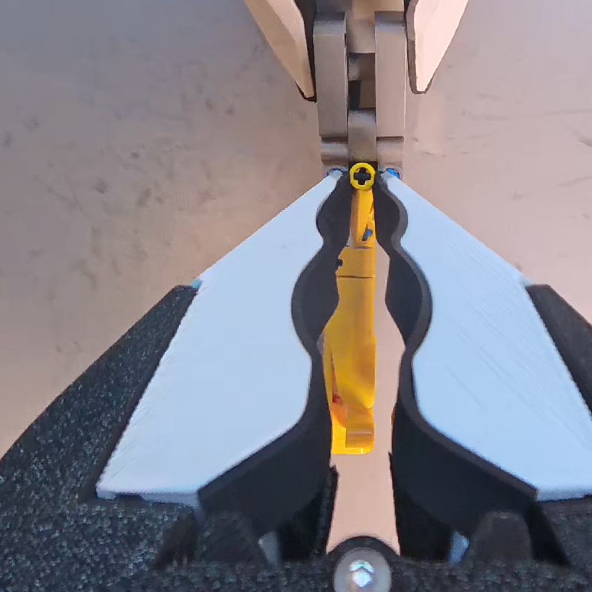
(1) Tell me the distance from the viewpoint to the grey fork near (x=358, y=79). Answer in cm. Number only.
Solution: 14.6
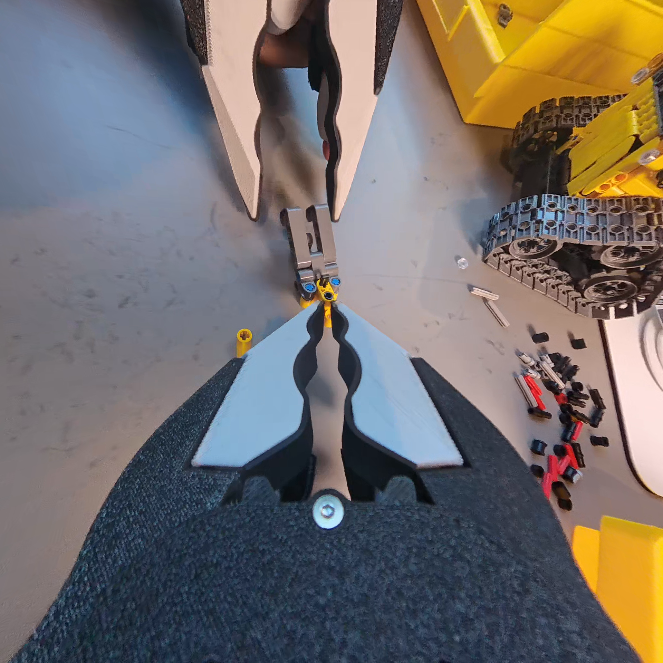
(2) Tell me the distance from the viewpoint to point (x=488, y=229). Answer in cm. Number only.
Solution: 22.3
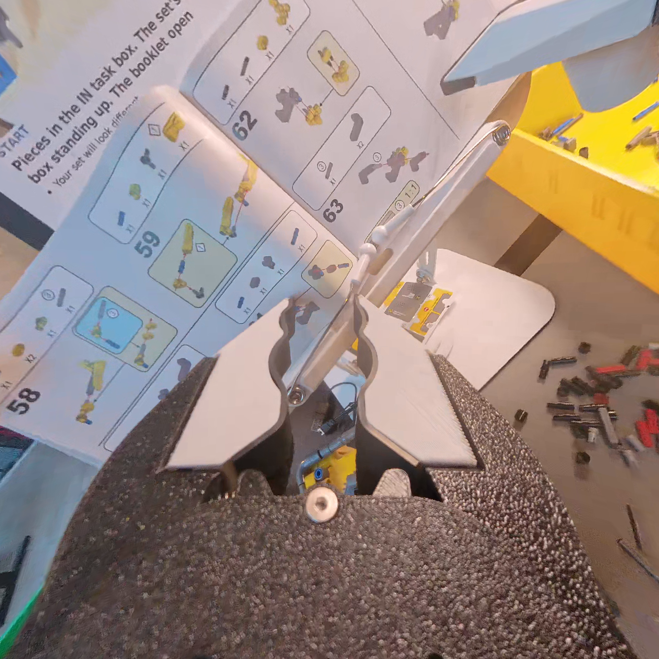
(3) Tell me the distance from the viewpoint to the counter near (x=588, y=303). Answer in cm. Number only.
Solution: 23.8
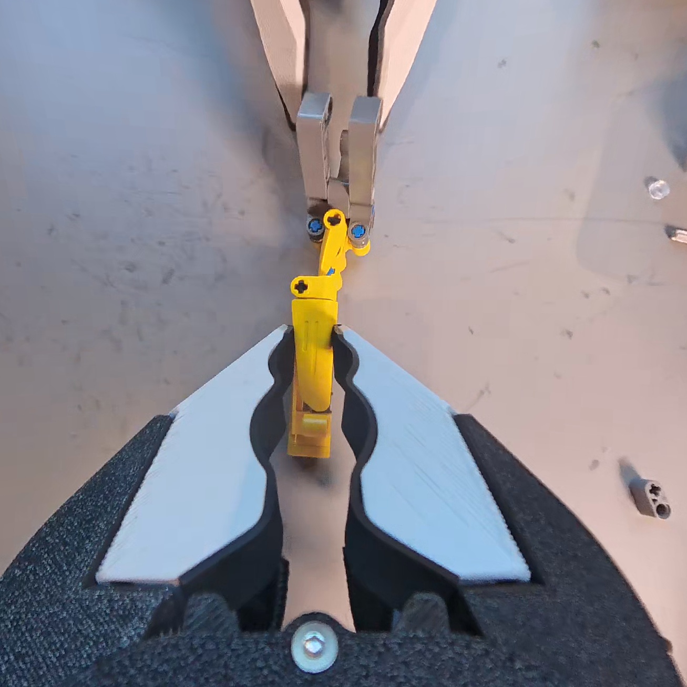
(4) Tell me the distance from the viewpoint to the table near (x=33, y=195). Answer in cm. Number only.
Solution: 16.1
